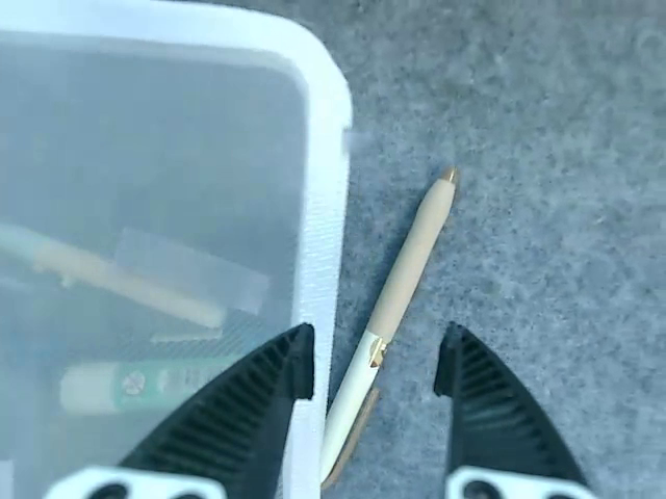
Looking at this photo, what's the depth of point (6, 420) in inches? around 7.6 inches
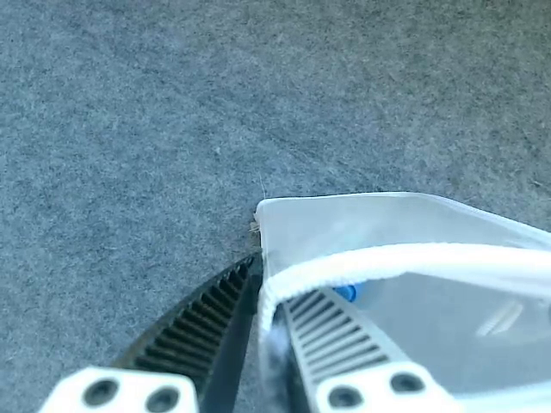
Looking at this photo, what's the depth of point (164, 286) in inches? around 9.4 inches
